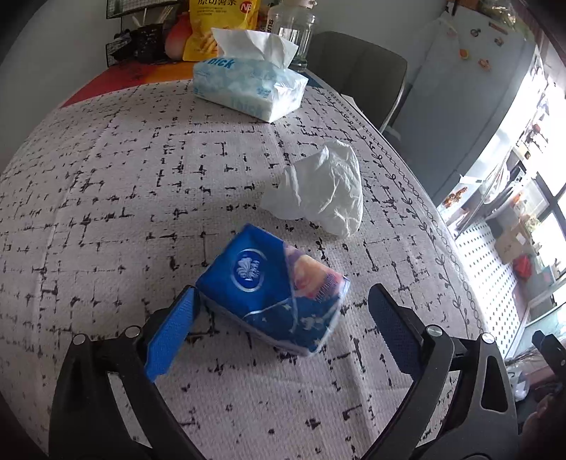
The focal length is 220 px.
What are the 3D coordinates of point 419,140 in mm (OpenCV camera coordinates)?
(740, -465, 936)

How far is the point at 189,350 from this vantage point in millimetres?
99

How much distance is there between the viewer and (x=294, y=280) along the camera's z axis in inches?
4.49

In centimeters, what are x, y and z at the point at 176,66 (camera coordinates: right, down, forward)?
(-25.7, -39.0, 37.4)

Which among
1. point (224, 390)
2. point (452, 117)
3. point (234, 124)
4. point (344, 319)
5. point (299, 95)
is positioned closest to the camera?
point (224, 390)

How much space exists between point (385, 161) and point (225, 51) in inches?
10.58

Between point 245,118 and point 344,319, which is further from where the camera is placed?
point 245,118

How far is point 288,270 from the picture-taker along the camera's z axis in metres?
0.117

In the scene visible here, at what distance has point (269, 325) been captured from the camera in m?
0.101

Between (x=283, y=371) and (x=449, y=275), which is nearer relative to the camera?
(x=283, y=371)

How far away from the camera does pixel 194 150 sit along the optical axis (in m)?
0.194

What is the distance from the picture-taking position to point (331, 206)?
5.65 inches

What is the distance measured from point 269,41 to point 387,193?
9.48 inches

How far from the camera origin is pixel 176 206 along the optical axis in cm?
15.2

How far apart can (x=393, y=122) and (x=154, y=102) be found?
126.5cm

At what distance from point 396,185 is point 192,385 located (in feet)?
0.896

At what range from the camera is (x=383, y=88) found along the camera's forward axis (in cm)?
55.0

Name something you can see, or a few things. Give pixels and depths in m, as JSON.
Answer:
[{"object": "crumpled white tissue", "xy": [324, 191], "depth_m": 0.137}, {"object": "patterned tablecloth", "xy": [107, 198], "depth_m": 0.140}, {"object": "blue pocket tissue pack", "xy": [274, 288], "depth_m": 0.111}, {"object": "soft tissue box", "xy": [249, 90], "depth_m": 0.224}]
